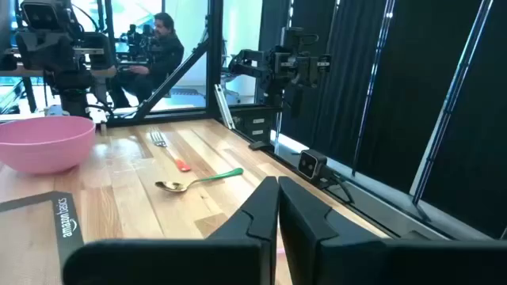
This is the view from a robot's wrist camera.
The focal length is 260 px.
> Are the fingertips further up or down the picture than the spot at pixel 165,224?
up
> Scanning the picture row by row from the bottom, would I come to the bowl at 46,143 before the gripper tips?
no
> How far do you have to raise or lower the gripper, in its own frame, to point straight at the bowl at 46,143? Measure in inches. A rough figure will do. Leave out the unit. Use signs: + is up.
-3
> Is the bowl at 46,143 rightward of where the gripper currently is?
no
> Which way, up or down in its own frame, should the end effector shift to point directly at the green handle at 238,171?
down
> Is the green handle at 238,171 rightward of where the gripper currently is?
no
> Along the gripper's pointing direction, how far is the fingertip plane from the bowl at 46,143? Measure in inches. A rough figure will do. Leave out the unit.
11
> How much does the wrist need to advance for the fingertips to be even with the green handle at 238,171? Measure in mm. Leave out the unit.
366
